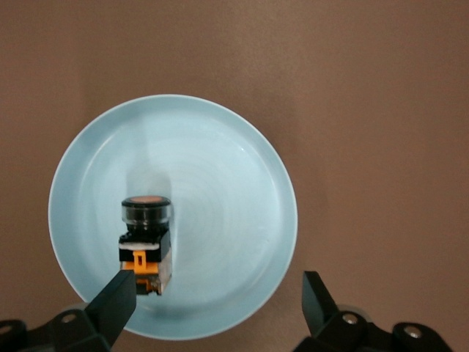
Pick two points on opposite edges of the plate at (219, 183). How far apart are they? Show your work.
Real size: about 18.6 cm
Edges: (69, 146), (277, 286)
Apparent size = sqrt((277 - 69)^2 + (286 - 146)^2) = 251 px
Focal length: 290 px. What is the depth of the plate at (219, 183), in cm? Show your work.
Distance from the camera = focal length * real size / apparent size = 290 * 18.6 / 251 = 21.5 cm
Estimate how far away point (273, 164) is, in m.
0.21
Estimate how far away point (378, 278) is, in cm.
23.2
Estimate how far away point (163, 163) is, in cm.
22.3
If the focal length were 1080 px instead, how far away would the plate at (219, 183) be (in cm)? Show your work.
Distance from the camera = focal length * real size / apparent size = 1080 * 18.6 / 251 = 80.0 cm
